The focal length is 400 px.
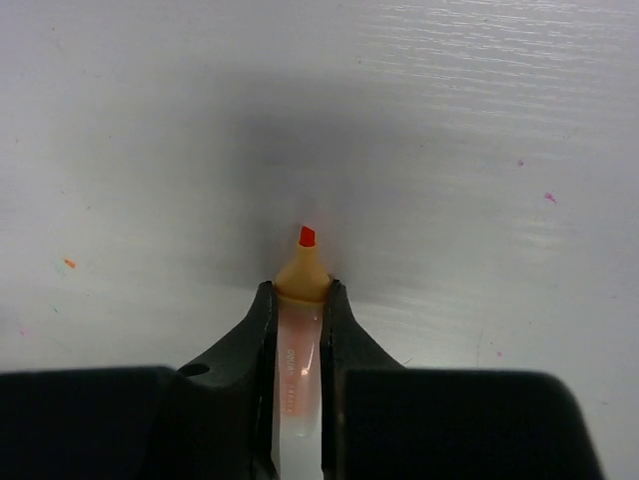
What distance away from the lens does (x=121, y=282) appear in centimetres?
16.5

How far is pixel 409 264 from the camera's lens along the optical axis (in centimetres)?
14.4

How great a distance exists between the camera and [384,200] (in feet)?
0.440

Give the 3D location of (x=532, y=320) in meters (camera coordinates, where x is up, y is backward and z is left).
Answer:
(-0.029, -0.149, -0.080)

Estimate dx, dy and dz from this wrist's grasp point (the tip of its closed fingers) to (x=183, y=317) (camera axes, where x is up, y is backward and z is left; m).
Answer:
(-0.013, -0.020, 0.054)

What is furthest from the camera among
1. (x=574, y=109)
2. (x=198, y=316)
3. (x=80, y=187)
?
(x=198, y=316)

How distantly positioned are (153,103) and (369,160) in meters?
0.073

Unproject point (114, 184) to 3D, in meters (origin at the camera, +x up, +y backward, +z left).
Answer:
(0.021, -0.144, 0.076)

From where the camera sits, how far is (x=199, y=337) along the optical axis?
0.174m

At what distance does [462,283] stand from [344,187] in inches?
2.23

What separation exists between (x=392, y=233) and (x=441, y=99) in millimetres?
46

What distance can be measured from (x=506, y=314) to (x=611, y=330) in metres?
0.039

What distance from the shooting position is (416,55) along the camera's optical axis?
0.370ft

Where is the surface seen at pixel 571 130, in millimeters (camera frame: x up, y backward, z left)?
(34, -117, -75)

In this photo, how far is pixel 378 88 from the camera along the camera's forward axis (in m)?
0.118

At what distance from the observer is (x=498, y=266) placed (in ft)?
0.460

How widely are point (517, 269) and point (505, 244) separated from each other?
0.037 feet

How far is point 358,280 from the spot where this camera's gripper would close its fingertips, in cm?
2.0

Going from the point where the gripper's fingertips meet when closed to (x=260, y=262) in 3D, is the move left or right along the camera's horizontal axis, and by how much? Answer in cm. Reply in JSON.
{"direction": "left", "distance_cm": 1.8}

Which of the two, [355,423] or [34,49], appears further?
[34,49]

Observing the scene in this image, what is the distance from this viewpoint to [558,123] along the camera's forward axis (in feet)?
0.382

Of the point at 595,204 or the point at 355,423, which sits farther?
the point at 595,204

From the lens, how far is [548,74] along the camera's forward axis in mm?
111

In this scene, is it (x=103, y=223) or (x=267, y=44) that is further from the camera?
(x=103, y=223)

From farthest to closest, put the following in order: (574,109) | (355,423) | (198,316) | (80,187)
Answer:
(198,316), (80,187), (574,109), (355,423)

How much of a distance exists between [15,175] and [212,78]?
8.9 centimetres

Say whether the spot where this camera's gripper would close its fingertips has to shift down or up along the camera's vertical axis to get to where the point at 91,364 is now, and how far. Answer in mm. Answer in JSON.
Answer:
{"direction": "down", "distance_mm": 40}
